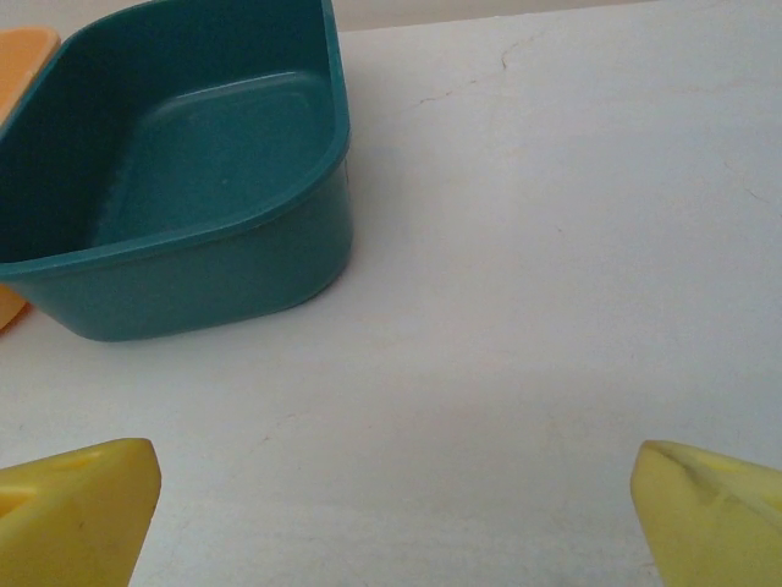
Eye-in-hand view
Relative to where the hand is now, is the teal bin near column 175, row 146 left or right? left
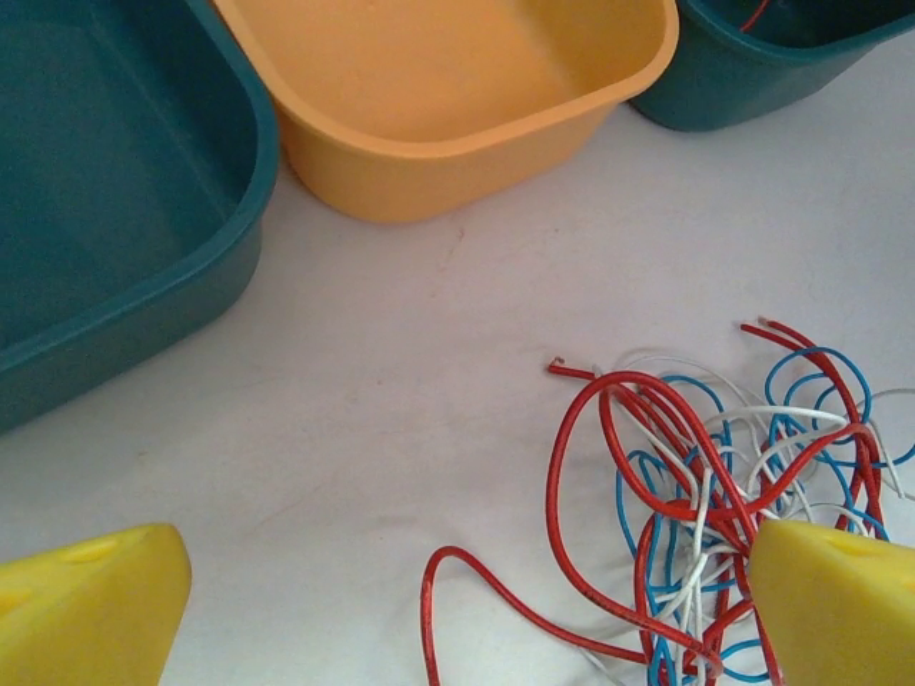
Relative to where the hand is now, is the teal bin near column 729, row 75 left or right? right
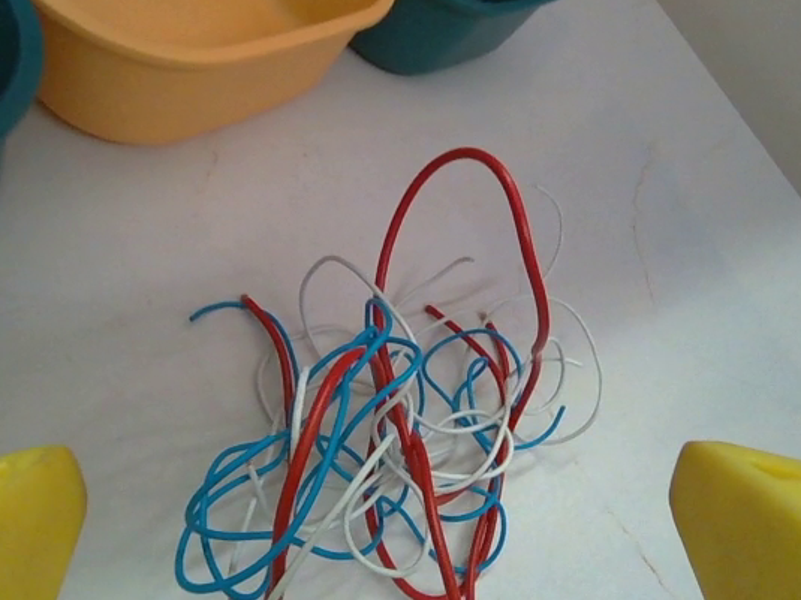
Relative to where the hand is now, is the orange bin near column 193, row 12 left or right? left
